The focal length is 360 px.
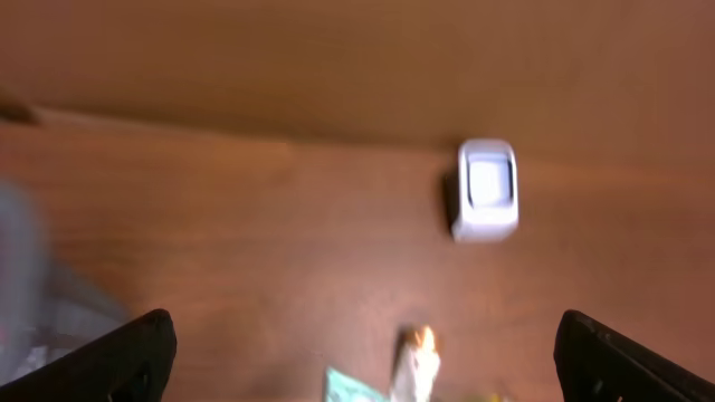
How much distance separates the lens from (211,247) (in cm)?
51.9

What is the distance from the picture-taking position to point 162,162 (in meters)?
0.564

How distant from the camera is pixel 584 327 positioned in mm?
79

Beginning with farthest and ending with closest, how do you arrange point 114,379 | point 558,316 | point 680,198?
point 680,198 > point 558,316 > point 114,379

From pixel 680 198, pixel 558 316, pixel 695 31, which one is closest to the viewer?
pixel 695 31

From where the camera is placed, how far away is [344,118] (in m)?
0.569

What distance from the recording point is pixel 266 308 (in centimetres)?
49.5

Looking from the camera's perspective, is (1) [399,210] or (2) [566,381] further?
(1) [399,210]

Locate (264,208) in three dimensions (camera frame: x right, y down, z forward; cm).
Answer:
(-14.6, 0.9, 55.6)

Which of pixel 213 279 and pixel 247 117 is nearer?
pixel 213 279

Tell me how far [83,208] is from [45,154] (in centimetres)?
11.4

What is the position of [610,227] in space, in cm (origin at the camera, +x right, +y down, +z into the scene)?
(44.4, 4.4, 63.6)

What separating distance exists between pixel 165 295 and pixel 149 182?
0.581 feet

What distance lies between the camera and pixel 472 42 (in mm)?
441

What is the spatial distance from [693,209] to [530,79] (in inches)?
18.78

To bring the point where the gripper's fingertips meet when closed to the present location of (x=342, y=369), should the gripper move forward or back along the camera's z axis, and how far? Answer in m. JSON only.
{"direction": "forward", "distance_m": 0.382}

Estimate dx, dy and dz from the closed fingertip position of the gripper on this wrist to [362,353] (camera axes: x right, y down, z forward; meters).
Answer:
(0.005, 0.171, 0.395)

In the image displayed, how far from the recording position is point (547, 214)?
62.8 centimetres

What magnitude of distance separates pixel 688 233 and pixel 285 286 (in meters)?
0.723

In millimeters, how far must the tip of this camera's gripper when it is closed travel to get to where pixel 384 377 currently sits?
435

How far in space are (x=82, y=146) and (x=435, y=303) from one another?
588mm

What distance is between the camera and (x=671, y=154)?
0.654 metres

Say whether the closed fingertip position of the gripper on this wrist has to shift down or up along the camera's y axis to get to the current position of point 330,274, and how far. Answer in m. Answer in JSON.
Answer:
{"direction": "down", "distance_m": 0.071}

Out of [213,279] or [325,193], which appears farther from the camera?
[325,193]

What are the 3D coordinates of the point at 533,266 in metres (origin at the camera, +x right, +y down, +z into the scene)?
(0.281, 0.103, 0.582)

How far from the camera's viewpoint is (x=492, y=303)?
1.789 feet

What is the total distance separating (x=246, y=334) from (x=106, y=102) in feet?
1.311
